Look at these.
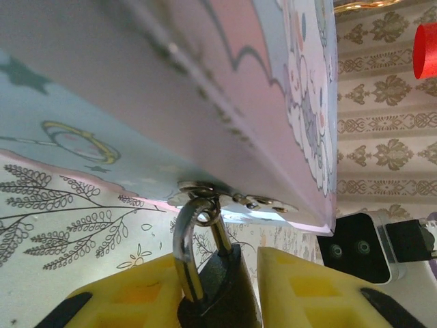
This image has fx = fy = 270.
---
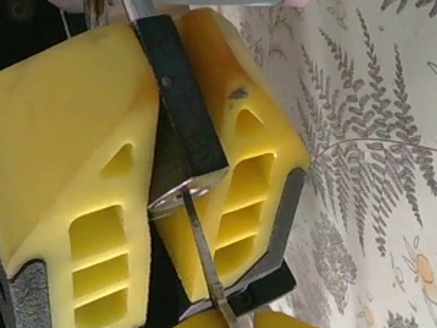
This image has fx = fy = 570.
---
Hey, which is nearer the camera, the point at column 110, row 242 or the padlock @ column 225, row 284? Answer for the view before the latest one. padlock @ column 225, row 284
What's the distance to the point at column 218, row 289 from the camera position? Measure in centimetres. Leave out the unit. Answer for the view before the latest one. 6.8
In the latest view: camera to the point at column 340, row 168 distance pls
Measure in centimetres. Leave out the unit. 25.7
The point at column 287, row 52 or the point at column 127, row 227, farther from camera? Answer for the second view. point at column 287, row 52
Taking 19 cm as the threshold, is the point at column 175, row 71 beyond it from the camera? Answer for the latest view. no
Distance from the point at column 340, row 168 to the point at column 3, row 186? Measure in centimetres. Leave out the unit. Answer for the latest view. 19.1
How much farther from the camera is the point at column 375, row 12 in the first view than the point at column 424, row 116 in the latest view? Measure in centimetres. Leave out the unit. 42.4
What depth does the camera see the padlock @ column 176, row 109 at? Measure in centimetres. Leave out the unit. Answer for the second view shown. 8.5
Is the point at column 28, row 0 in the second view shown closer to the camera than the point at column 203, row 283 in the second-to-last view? no
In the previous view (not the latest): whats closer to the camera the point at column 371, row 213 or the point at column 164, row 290 point at column 164, row 290
